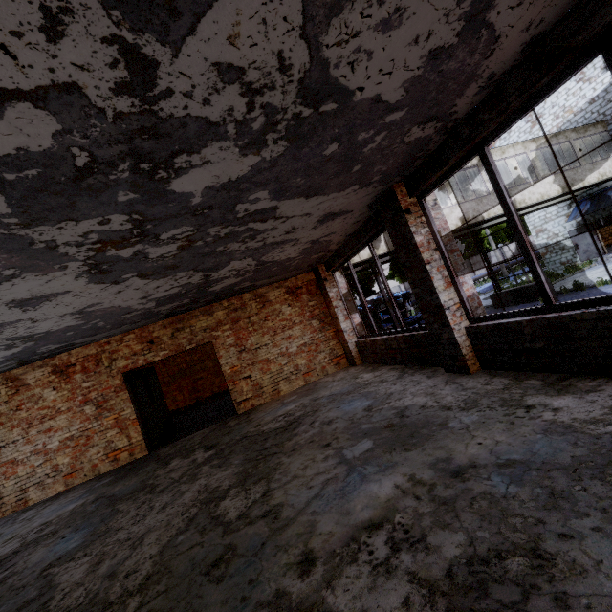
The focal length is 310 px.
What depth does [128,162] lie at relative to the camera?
7.57ft

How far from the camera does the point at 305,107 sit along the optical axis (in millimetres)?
2447

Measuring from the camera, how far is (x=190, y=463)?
5660mm

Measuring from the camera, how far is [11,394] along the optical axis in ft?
24.5

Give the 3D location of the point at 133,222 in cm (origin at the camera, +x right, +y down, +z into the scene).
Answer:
(-177, -86, 314)

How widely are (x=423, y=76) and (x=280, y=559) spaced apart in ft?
13.3

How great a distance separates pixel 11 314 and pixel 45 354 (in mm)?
3834

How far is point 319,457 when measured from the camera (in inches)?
150

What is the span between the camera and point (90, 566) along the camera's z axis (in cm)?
330

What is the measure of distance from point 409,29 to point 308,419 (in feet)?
17.5

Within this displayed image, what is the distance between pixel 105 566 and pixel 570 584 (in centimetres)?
400

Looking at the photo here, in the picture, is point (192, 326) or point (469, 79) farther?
point (192, 326)

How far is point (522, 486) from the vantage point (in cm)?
212

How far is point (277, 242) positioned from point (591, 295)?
13.3m

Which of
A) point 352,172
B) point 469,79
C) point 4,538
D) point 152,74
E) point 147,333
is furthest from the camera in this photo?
point 147,333

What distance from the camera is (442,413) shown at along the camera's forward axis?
373 cm

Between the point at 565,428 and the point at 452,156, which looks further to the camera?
the point at 452,156

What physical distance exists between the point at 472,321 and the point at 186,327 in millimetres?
7124

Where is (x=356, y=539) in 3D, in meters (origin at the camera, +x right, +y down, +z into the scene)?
(0.36, 1.70, 2.22)

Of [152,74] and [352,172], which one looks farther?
[352,172]

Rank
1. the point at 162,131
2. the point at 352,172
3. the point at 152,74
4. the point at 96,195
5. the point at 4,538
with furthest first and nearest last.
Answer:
the point at 4,538 > the point at 352,172 > the point at 96,195 > the point at 162,131 > the point at 152,74

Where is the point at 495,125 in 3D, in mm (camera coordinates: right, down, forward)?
(2111, -2004, 3402)

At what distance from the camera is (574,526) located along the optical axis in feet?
5.58
